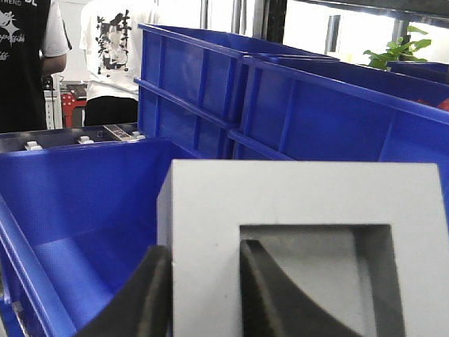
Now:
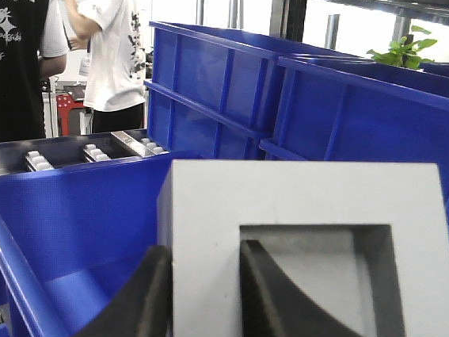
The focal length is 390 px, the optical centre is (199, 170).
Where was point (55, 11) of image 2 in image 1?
[55, 14]
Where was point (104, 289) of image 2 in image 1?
[85, 253]
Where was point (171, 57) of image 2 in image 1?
[157, 57]
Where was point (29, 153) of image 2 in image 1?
[28, 143]
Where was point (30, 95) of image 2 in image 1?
[32, 92]
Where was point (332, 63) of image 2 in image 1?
[294, 62]
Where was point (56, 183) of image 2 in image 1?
[45, 161]
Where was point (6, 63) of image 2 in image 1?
[10, 62]
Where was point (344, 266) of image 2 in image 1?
moved
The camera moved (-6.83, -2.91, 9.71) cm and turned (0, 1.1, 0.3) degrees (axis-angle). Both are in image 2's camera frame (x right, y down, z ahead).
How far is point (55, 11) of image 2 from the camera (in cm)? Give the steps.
In image 1: (55, 14)
Lens distortion: small
With the camera's turn undone = (55, 14) rotated by (0, -1.1, -0.3) degrees = (46, 14)
Parallax in x = 46 − 55 = -9 px, too small to triangulate
Depth ≈ 125.0 cm
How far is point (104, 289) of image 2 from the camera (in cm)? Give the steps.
In image 1: (85, 253)
Lens distortion: small
With the camera's turn undone = (85, 253) rotated by (0, -1.1, -0.3) degrees = (77, 254)
Parallax in y = 254 − 289 = -35 px
Pixels from centre = 254 − 170 = 84 px
Depth = (focal length × move down − pixels from centre × move ahead) ÷ parallax = (390 × (-2.91) − 84 × 9.71) ÷ (-35) = (-1134.9 − 815.64) ÷ (-35) = -1950.54 ÷ (-35) = 55.7 cm
